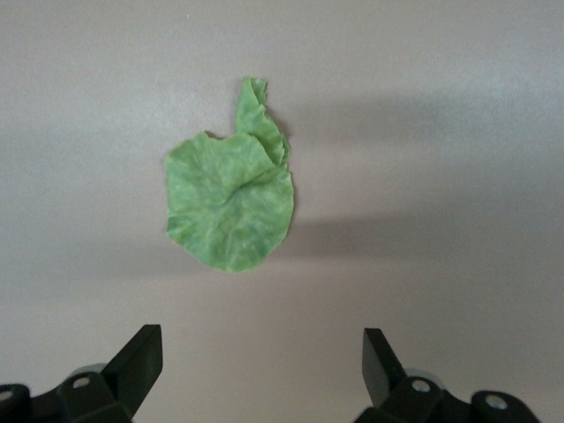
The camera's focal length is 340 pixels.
<question>From where this photo was taken, how far away is point (100, 309) in meters? Round it.</question>
<answer>0.31 metres</answer>
<question>Tell me: point (261, 61) or point (407, 333), which is nearer the camera?</question>
<answer>point (261, 61)</answer>
<question>Answer this for the image: point (273, 152) closer to the camera than point (141, 299)? (yes/no)</question>
<answer>yes</answer>
<question>What's the distance from my viewpoint to point (518, 18) in meters? Round it.</question>
<answer>0.24 metres</answer>
